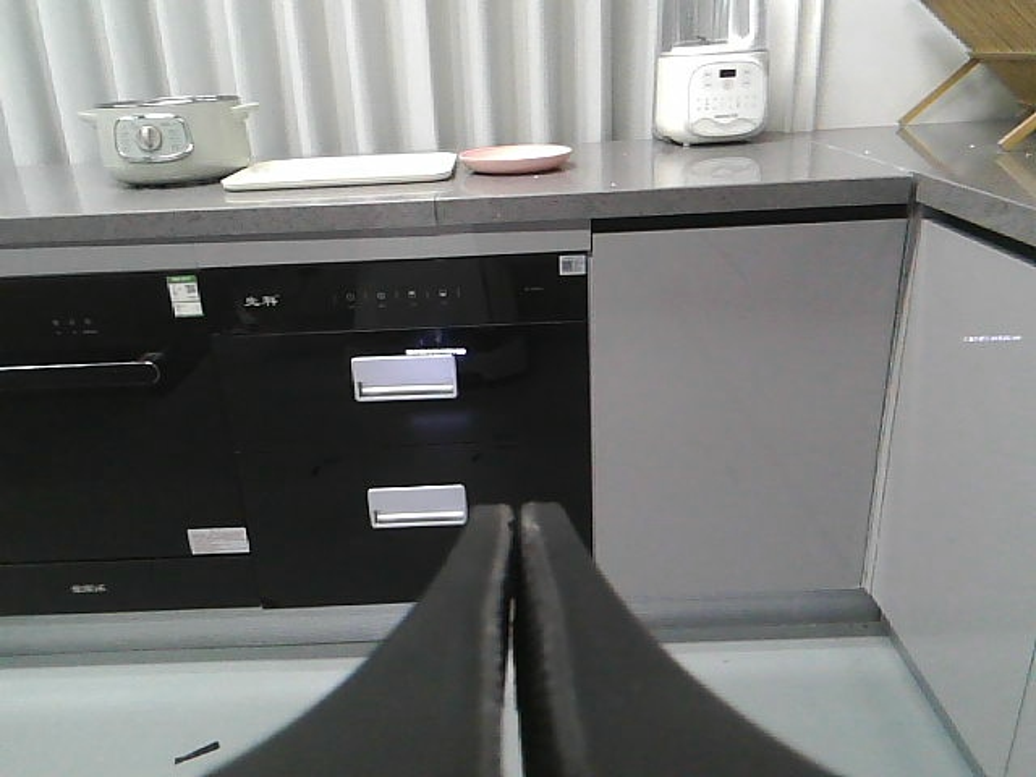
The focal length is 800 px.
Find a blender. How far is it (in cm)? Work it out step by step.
Pixel: (708, 73)
Edges: (656, 72), (766, 72)
Size in pixels = 766 - 656 = 110 px
True size ≈ 20.3 cm
Distance = focal length · true size / size in pixels = 800 · 20.3 / 110 = 147.6 cm
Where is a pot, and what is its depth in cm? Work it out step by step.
Pixel: (167, 140)
Edges: (167, 98), (169, 184)
Size in pixels = √((169 - 167)² + (184 - 98)²) = 86 px
True size ≈ 13.7 cm
Distance = focal length · true size / size in pixels = 800 · 13.7 / 86 = 127.4 cm
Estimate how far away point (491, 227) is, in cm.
117.3
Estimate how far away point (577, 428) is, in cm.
129.2
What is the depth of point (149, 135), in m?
1.297
